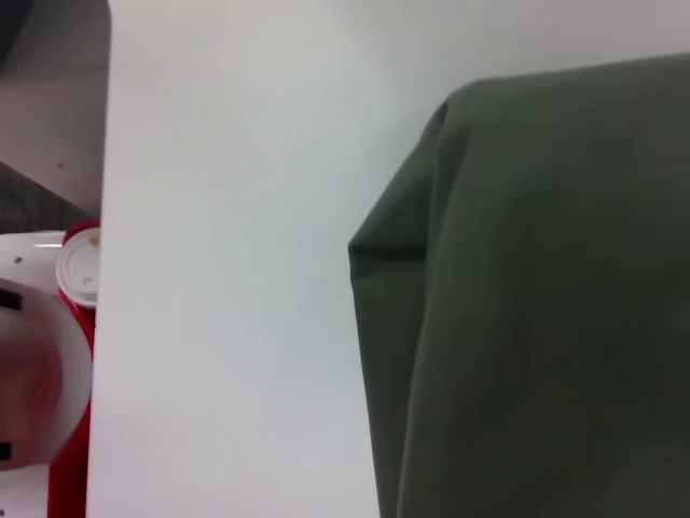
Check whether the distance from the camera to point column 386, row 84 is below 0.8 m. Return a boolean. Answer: True
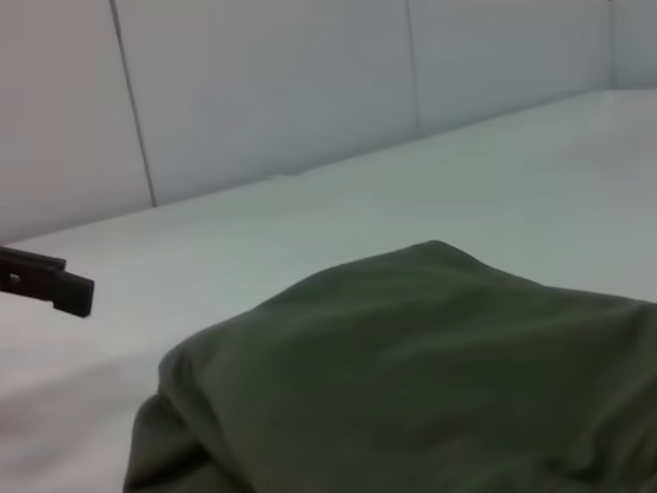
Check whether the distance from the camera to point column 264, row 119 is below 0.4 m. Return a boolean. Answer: False
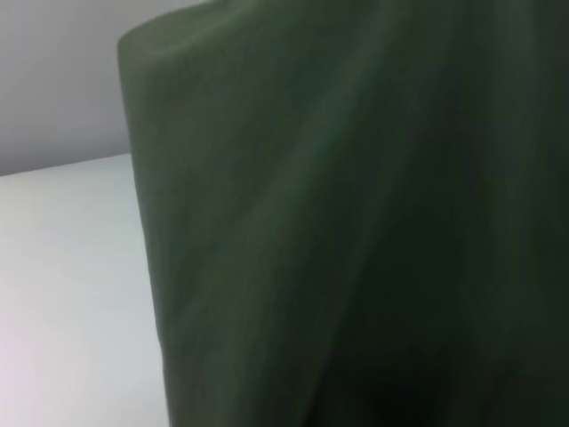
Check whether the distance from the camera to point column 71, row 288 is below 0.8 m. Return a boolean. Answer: True
